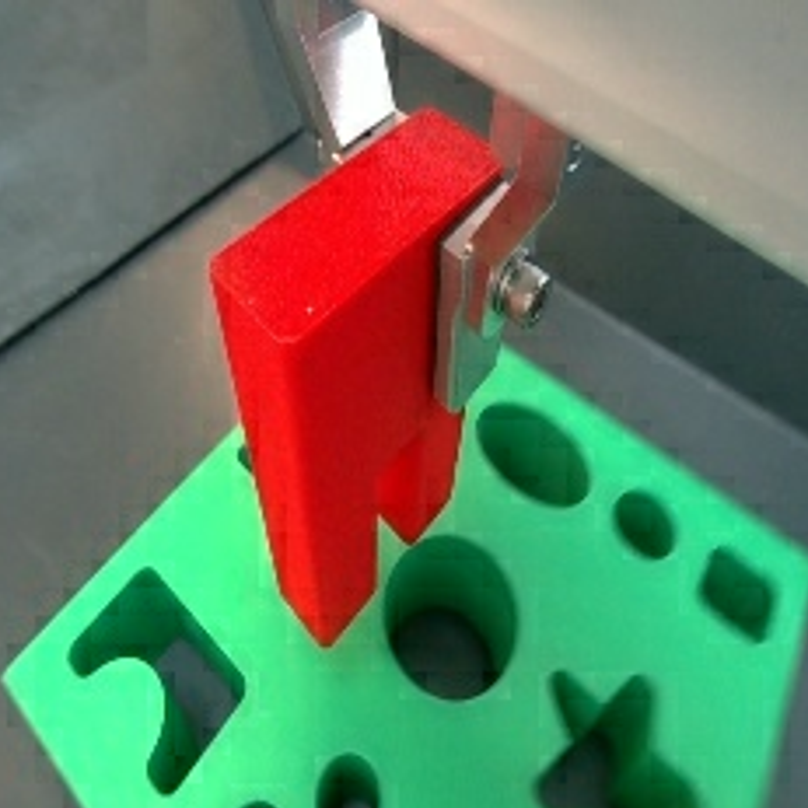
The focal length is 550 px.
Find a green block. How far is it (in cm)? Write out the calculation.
Pixel: (634, 624)
Endpoints: (50, 624), (806, 624)
Apparent span = 806 - 50 = 756 px
Actual span ~ 29.4 cm
Distance from the camera = focal length * actual span / apparent span = 550 * 29.4 / 756 = 21.4 cm
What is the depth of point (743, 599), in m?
0.233
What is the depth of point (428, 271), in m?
0.116
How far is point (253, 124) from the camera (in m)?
0.448
